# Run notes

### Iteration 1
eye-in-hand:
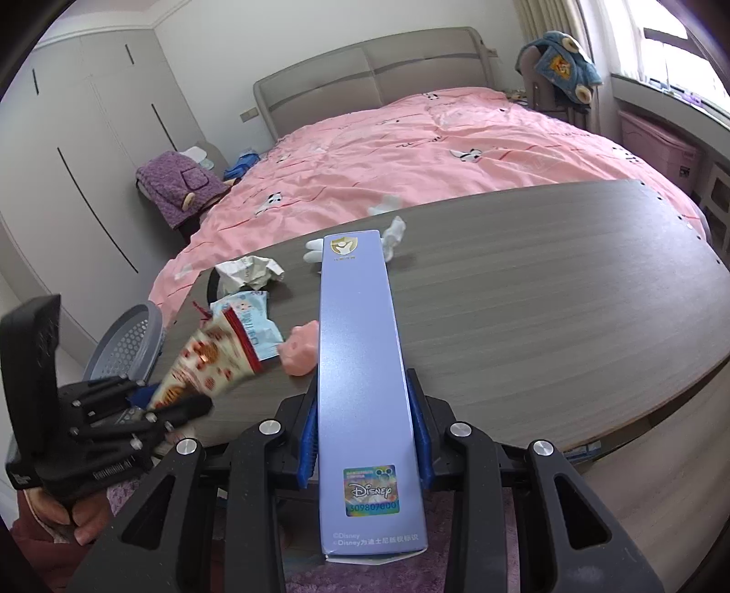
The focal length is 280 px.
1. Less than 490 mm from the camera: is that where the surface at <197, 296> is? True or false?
True.
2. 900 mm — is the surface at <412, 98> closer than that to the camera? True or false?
False.
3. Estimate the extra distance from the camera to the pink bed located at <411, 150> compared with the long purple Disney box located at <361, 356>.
Approximately 570 mm.

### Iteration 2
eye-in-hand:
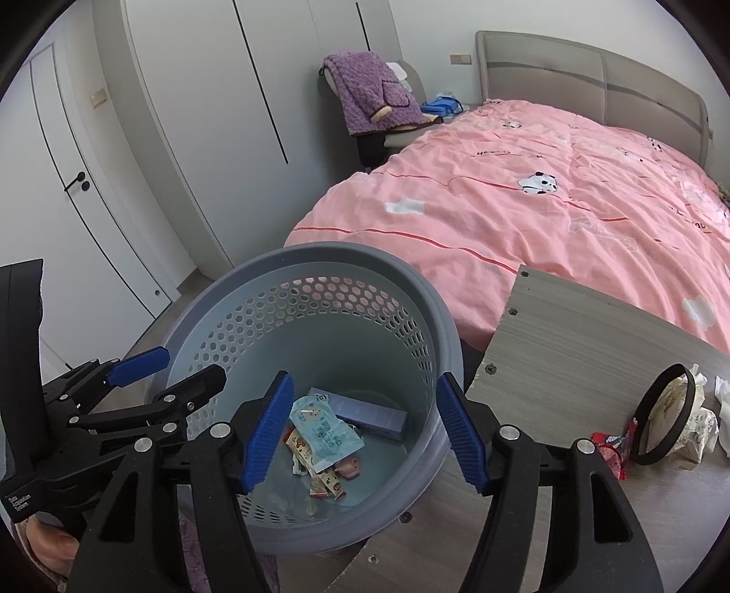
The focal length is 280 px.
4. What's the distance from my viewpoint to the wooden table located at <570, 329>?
Approximately 178 mm.
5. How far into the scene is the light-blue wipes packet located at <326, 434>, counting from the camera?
Approximately 327 mm.

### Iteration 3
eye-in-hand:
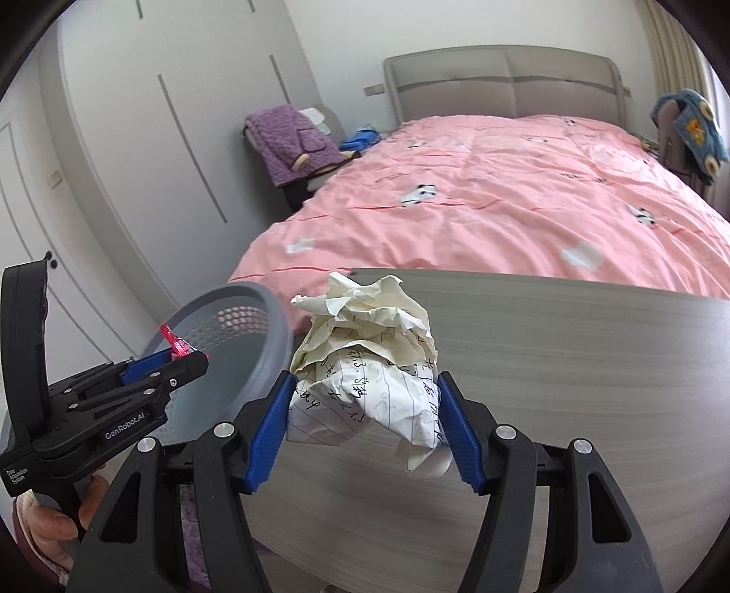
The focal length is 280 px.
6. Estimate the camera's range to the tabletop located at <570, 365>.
Approximately 179 mm.
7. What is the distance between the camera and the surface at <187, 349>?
Approximately 194 mm.
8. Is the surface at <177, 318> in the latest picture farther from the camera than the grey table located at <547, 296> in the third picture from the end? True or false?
True.
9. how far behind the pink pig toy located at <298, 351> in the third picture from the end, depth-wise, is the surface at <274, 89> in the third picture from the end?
Approximately 1438 mm.
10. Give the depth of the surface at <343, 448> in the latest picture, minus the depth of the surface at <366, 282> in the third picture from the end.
66 mm.
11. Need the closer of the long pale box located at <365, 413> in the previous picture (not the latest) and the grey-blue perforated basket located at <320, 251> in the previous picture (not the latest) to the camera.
The grey-blue perforated basket.
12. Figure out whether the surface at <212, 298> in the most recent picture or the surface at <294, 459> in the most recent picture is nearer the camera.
The surface at <294, 459> in the most recent picture.
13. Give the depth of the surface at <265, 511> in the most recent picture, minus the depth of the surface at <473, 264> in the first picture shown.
-86 mm.
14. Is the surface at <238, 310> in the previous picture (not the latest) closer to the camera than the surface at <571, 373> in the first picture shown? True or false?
False.
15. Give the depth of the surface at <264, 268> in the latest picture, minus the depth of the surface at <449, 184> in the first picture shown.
134 mm.
